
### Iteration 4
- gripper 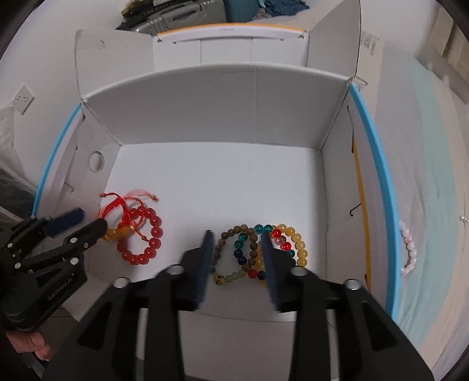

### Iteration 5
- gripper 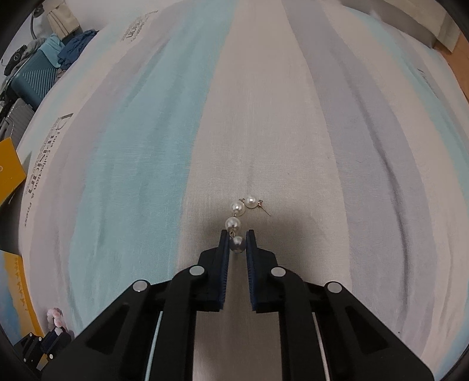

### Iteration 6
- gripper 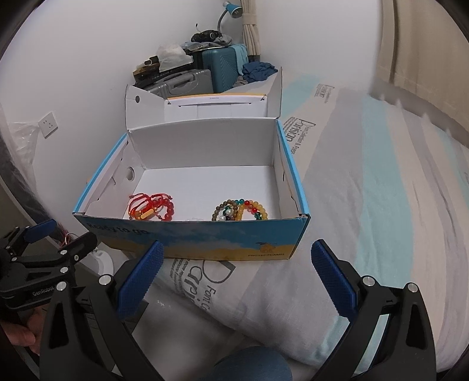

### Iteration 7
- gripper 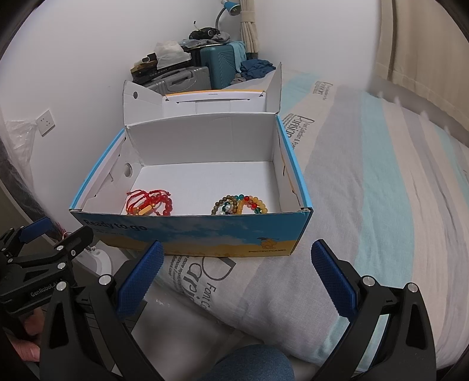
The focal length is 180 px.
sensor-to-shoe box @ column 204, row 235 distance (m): 0.212
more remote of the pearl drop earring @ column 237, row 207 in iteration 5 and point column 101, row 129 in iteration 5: point column 101, row 129 in iteration 5
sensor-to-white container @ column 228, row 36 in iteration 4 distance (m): 0.282
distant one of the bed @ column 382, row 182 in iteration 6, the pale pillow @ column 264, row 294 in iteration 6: bed
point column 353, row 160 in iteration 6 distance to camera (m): 0.430
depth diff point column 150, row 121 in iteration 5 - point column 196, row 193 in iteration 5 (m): 0.042
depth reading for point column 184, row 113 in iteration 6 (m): 0.556
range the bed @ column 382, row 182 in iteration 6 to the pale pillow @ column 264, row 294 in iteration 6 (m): 0.407
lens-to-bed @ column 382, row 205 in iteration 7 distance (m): 0.300
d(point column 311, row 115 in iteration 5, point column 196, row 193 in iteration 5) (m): 0.153
